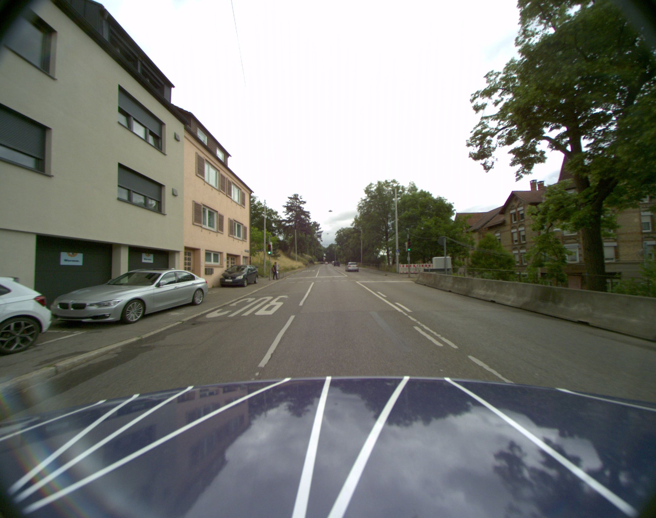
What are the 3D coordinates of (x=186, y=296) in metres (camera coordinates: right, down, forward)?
(-5.17, 1.25, 8.35)

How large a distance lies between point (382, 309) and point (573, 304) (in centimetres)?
529

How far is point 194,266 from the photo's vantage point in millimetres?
13342

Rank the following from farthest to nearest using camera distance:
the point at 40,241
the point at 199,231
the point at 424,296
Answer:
the point at 199,231 > the point at 424,296 > the point at 40,241

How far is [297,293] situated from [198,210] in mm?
7533

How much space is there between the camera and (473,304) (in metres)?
9.77

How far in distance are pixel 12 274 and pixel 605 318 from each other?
557 inches

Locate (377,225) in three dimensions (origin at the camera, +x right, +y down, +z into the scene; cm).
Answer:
(769, -570, 3658)

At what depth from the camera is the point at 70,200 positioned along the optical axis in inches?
270

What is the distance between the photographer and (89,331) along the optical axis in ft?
19.6

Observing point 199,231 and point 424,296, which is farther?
point 199,231

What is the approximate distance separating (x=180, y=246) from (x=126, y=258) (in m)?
2.69

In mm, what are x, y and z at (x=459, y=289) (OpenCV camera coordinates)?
(6318, 1359, 11204)

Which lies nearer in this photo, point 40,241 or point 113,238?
point 40,241

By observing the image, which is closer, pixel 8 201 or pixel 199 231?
pixel 8 201

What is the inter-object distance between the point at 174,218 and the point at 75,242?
4.56 meters

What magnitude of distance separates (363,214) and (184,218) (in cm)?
3210

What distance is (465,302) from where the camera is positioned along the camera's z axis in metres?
10.2

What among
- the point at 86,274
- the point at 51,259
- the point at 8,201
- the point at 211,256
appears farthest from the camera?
the point at 211,256

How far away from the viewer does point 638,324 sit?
472 centimetres

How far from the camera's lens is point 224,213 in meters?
16.5

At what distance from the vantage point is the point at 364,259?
53522 millimetres

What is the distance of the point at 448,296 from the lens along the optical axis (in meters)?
11.8
